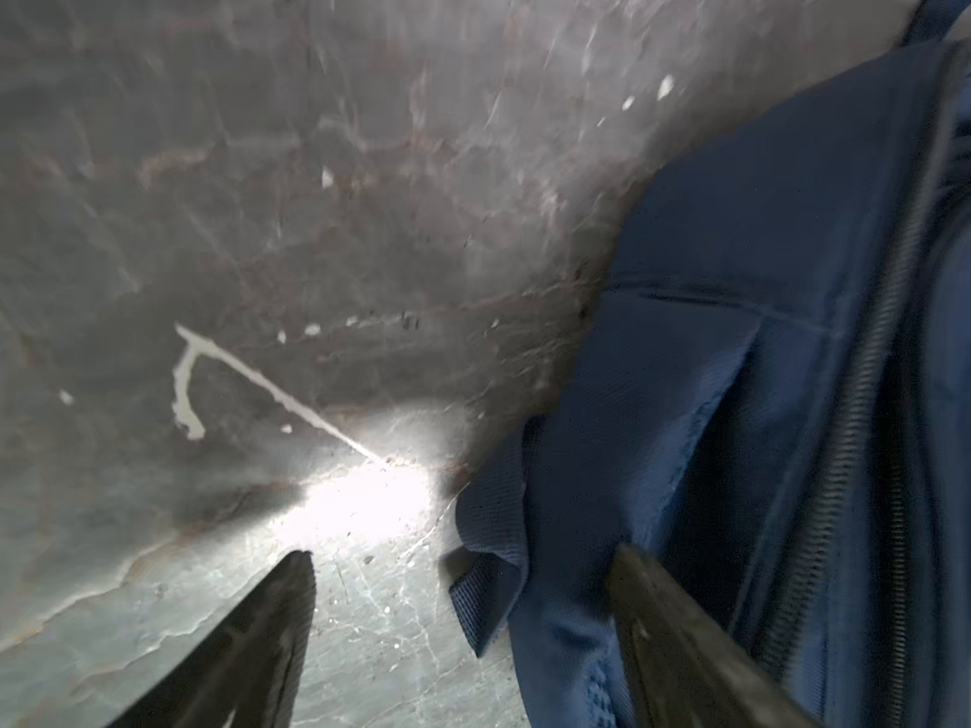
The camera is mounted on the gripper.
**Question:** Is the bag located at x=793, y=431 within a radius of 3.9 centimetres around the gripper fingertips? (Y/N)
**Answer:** N

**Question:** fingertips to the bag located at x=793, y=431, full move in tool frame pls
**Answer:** right: 7.1 centimetres, then up: 3.4 centimetres, then forward: 0.7 centimetres

